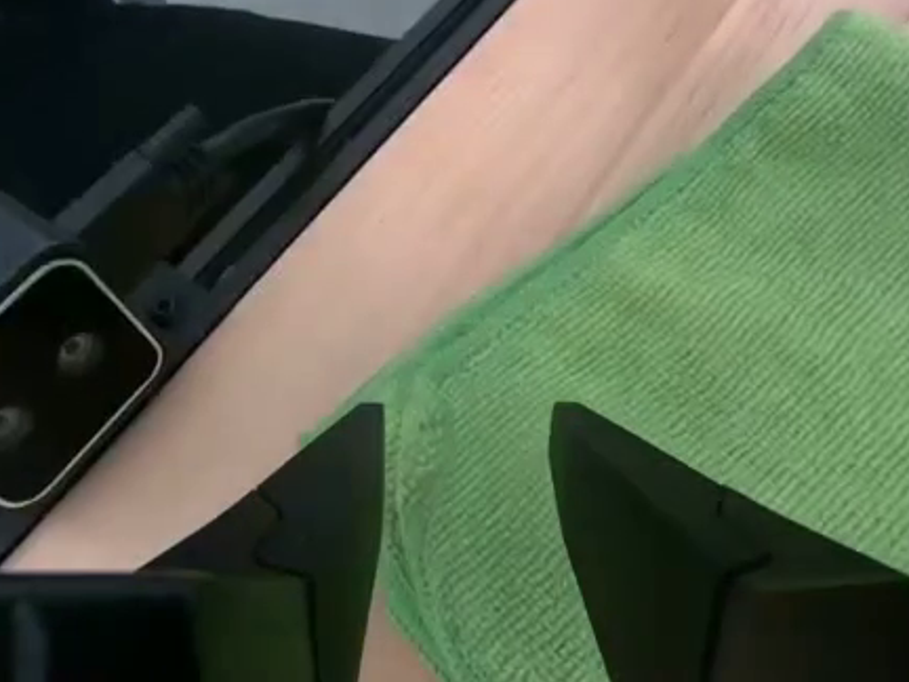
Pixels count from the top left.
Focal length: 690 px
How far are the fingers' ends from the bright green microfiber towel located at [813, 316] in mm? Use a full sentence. The distance from the fingertips to the bright green microfiber towel is 96 millimeters.
